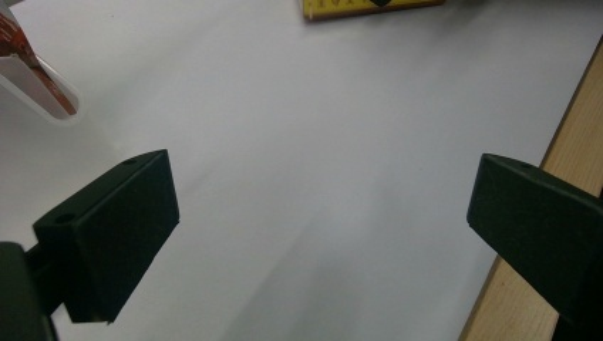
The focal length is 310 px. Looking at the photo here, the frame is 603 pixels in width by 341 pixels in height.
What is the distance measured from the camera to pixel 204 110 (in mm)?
211

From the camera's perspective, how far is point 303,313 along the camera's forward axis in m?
0.131

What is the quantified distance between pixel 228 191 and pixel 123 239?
0.100 meters

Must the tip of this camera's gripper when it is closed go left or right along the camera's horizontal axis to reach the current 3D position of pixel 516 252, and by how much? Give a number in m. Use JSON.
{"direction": "right", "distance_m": 0.045}

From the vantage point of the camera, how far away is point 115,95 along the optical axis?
0.749 ft

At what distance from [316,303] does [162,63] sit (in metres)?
0.219

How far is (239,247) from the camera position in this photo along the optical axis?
15.1 cm

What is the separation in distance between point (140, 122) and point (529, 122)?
24.6 cm

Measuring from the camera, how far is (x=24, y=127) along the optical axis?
217mm

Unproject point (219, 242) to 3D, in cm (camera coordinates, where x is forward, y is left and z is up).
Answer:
(15.3, 4.1, -3.6)

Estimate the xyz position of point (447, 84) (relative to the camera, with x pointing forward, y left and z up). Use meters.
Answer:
(0.204, -0.097, 0.057)

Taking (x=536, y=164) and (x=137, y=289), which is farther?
(x=536, y=164)

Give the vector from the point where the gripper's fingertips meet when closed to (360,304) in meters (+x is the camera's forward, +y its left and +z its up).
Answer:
(0.020, -0.015, -0.055)

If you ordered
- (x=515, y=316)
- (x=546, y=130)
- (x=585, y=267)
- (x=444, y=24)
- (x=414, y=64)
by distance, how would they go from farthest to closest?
(x=444, y=24) → (x=414, y=64) → (x=546, y=130) → (x=515, y=316) → (x=585, y=267)

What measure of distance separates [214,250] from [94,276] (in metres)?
0.090

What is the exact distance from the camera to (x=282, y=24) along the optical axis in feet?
0.862

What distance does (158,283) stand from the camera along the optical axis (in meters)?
0.144

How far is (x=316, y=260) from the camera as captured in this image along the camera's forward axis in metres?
0.144

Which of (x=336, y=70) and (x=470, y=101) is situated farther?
(x=336, y=70)

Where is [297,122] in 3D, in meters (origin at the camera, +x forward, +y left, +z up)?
(0.196, 0.002, 0.030)

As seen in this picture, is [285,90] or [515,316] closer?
[515,316]

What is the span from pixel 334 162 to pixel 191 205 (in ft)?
0.271

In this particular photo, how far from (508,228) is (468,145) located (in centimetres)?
10.7

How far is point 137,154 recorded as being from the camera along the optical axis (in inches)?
7.58

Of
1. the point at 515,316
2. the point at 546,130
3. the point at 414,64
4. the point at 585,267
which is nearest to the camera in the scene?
the point at 585,267

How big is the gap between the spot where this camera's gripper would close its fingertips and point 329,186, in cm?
5.6

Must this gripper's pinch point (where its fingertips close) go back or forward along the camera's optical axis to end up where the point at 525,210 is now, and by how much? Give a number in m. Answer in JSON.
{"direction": "back", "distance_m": 0.037}
